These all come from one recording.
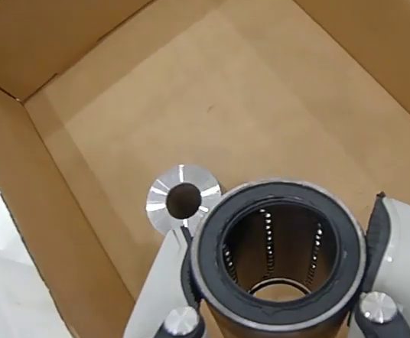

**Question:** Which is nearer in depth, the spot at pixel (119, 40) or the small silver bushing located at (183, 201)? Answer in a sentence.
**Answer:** That's the small silver bushing located at (183, 201).

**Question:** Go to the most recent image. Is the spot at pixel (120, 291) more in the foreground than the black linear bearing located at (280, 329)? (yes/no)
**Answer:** no

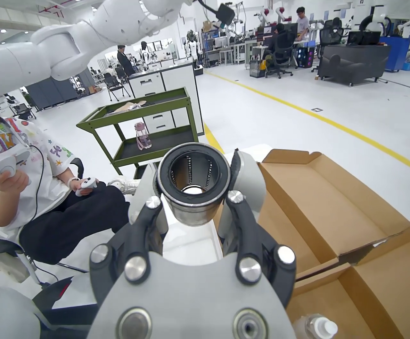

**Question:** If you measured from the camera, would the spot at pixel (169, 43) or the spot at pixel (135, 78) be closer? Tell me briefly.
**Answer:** Closer: the spot at pixel (135, 78)

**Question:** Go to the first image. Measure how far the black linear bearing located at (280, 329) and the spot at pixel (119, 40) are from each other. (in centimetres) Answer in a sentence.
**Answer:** It's about 26.6cm.

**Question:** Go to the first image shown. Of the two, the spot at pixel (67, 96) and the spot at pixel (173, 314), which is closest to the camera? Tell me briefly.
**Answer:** Closer: the spot at pixel (173, 314)

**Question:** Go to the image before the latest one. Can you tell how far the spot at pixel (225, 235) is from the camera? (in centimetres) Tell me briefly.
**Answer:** Roughly 10.9cm from the viewpoint.

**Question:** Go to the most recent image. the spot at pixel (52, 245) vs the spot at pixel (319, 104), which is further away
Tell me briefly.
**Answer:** The spot at pixel (319, 104), I'd say.

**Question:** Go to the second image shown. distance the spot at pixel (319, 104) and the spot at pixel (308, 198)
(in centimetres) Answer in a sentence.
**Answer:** That's roughly 237.7cm.

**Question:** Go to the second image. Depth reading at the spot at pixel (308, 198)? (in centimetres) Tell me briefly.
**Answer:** 38.5cm from the camera.

